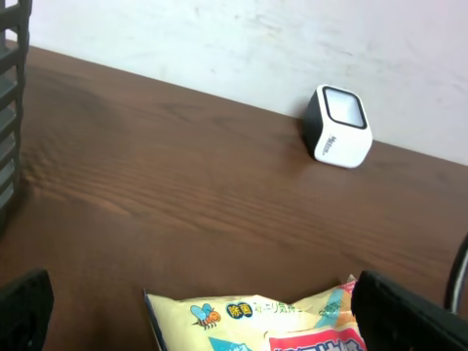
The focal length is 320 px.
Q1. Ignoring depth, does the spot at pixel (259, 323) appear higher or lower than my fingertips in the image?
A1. The spot at pixel (259, 323) is lower in the image.

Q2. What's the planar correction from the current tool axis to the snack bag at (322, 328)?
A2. Go 8.8 centimetres right and 12.5 centimetres down.

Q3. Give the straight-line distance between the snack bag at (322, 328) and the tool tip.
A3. Looks like 17.4 centimetres.

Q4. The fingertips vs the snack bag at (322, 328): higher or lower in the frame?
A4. In the frame, the fingertips appear higher than the snack bag at (322, 328).

